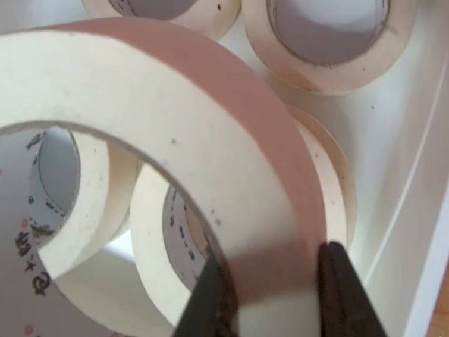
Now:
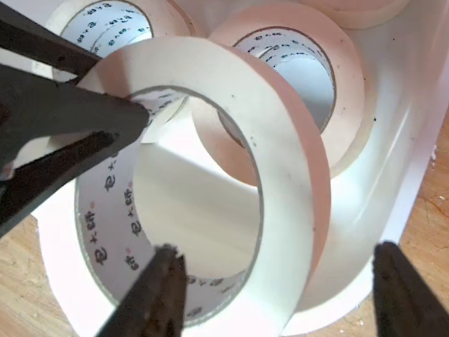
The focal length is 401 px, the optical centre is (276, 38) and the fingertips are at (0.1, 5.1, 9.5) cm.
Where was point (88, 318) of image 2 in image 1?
out of view
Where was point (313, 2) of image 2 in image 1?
[277, 80]
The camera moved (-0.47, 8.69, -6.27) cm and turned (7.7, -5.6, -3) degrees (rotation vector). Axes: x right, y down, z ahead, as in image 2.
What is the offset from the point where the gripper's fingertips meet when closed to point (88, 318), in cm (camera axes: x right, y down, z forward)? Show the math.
In image 1: out of view, so can't triangulate
Depth ≈ 15.6 cm
Right of the camera ≈ -7.3 cm
Down from the camera ≈ 10.2 cm
Offset = (right, down, depth) − fingertips = (-7.3, 10.2, 15.6) − (0.1, 5.1, 9.5) = (-7.4, 5.1, 6.1) cm
If I closed now, would that point be between the fingertips? no
